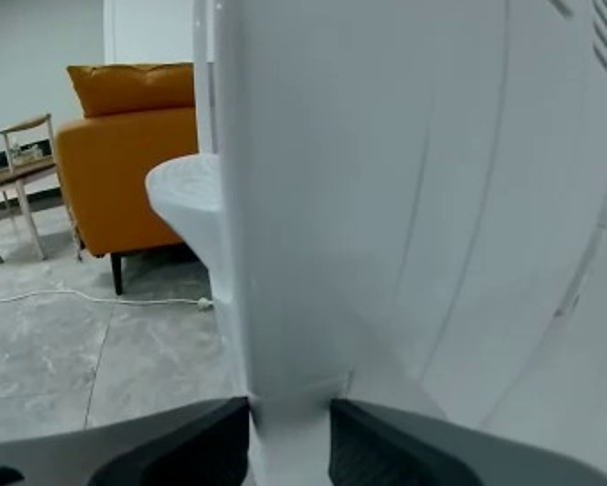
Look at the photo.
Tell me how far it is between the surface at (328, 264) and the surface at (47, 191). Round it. Roughly 318 cm
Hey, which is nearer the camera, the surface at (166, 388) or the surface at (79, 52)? The surface at (166, 388)
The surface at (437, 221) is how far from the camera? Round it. Roughly 9 cm
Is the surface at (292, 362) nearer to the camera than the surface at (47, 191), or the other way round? The surface at (292, 362)
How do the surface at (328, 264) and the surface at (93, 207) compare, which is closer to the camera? The surface at (328, 264)
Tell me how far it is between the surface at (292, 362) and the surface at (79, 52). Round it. Roughly 345 cm
